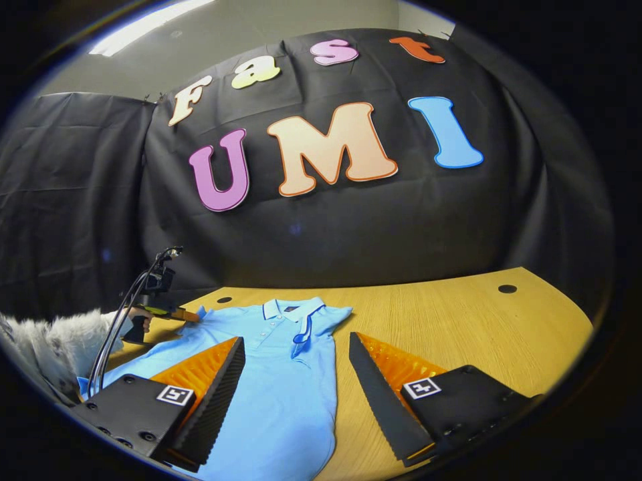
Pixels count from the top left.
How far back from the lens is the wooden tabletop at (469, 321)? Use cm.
31.9 cm, roughly.
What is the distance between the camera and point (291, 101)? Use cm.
60.2 cm, roughly.
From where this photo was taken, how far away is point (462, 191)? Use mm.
The camera is 513 mm from point (462, 191).
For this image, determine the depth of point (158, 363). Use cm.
Maybe 25.4 cm.
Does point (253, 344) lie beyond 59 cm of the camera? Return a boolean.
false
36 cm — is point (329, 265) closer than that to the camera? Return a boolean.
false
